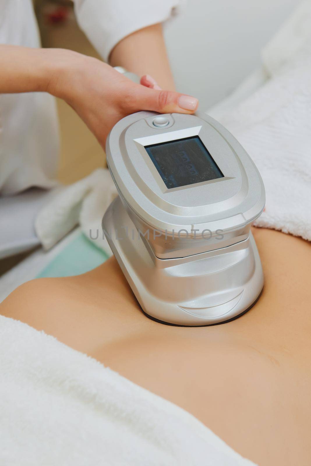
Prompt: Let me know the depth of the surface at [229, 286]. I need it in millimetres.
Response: Looks like 540mm.

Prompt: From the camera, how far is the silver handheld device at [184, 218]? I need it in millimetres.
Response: Maybe 497mm.

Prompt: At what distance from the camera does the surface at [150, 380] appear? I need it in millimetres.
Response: Roughly 464mm from the viewpoint.

